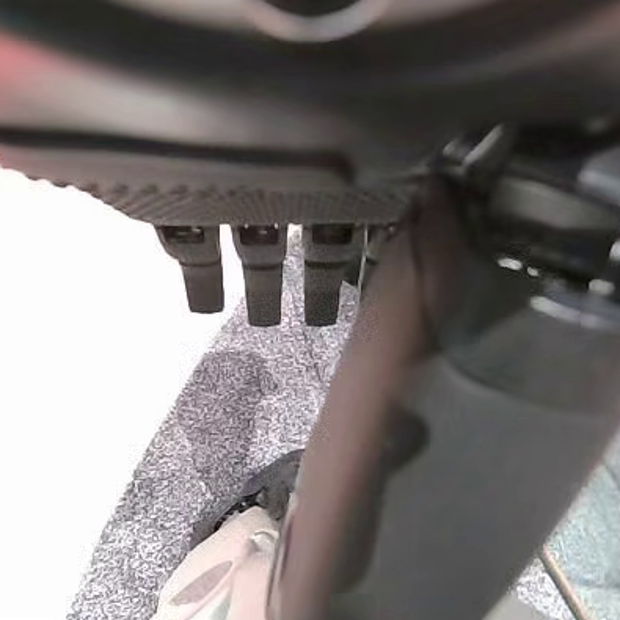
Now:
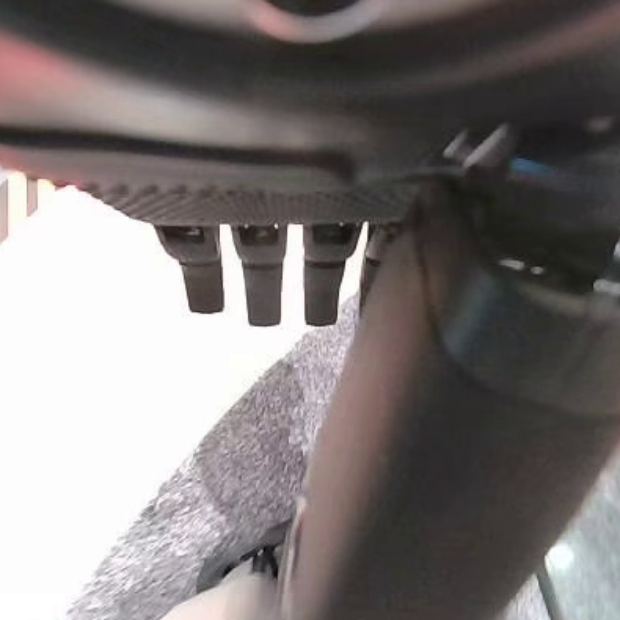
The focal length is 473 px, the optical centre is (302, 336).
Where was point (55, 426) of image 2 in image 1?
[14, 436]
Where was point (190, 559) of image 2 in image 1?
[179, 527]
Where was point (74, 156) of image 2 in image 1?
on the gripper
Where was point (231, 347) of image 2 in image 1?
[175, 324]
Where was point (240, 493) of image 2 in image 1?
[216, 457]
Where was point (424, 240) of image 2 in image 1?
on the gripper
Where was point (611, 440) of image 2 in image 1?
on the gripper
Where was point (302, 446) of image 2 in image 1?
[262, 401]
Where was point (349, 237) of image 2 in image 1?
on the gripper
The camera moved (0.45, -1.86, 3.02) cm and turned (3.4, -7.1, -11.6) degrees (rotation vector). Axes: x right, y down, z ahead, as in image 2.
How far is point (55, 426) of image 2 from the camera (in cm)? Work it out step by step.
In image 1: (14, 436)
Lens distortion: small
Corrected for the turn = (14, 436) rotated by (-3.4, 7.1, 11.6) degrees = (71, 407)
Disparity in y = 407 - 426 = -19 px
Pixels from centre = 407 - 336 = 71 px
Depth = (focal length * move down - pixels from centre * move ahead) / disparity = (473 * (-1.86) - 71 * 3.02) / (-19) = (-879.78 - 214.42) / (-19) = -1094.2 / (-19) = 57.6 cm
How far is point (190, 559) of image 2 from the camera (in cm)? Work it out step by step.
In image 1: (179, 527)
Lens distortion: small
Corrected for the turn = (179, 527) rotated by (-3.4, 7.1, 11.6) degrees = (199, 531)
Disparity in y = 531 - 559 = -28 px
Pixels from centre = 531 - 336 = 195 px
Depth = (focal length * move down - pixels from centre * move ahead) / disparity = (473 * (-1.86) - 195 * 3.02) / (-28) = (-879.78 - 588.9) / (-28) = -1468.68 / (-28) = 52.5 cm
